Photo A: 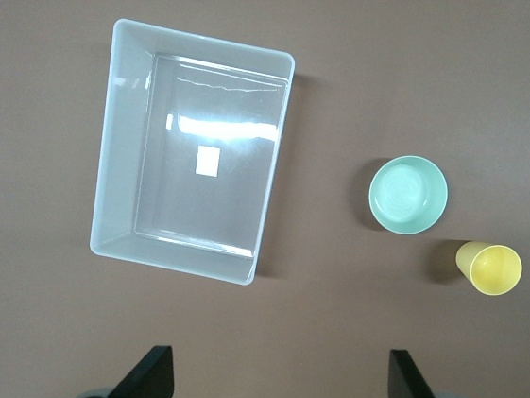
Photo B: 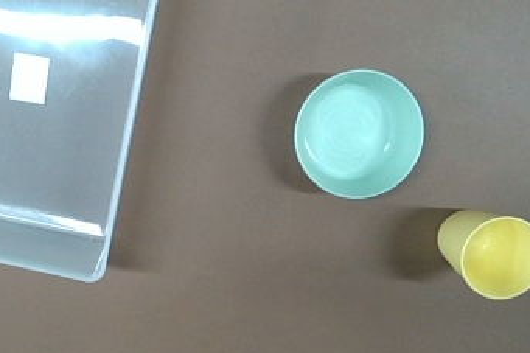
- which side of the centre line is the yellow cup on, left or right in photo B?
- Right.
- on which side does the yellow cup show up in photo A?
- Right.
